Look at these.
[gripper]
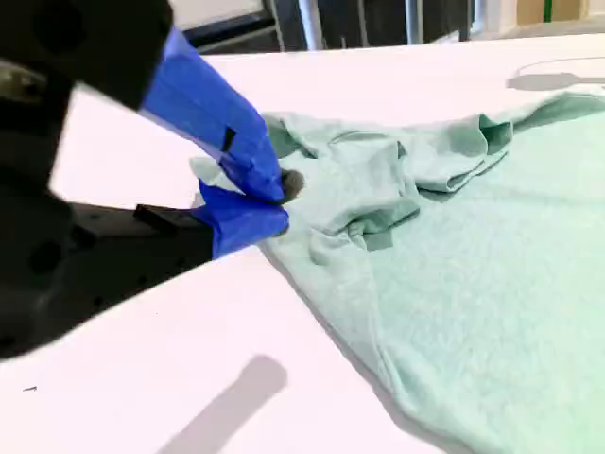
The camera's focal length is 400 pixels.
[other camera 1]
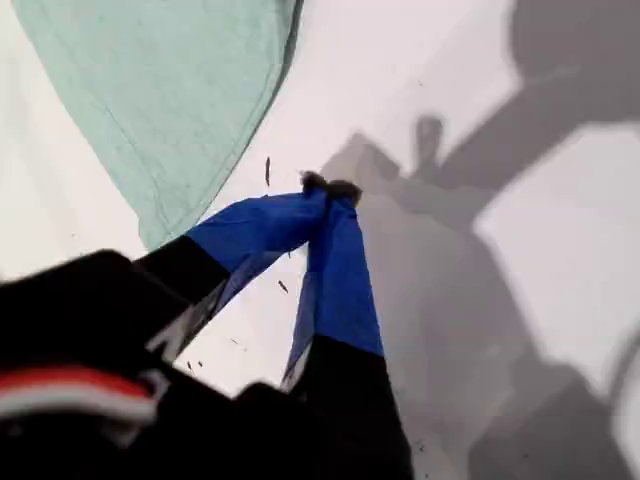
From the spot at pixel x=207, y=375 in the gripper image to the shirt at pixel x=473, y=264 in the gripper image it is 5.4 inches.
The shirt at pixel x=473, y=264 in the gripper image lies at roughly 8.0 inches from the camera.
